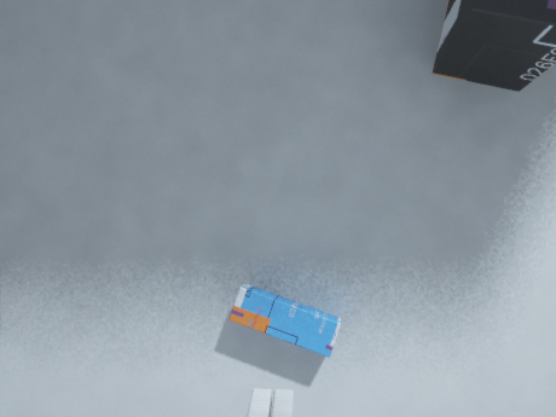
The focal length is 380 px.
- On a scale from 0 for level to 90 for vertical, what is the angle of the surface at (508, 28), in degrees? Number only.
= 90
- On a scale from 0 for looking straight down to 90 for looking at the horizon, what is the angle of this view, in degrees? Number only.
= 9
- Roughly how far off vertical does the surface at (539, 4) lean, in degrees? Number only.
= 90
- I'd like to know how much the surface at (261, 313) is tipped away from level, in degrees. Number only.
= 0
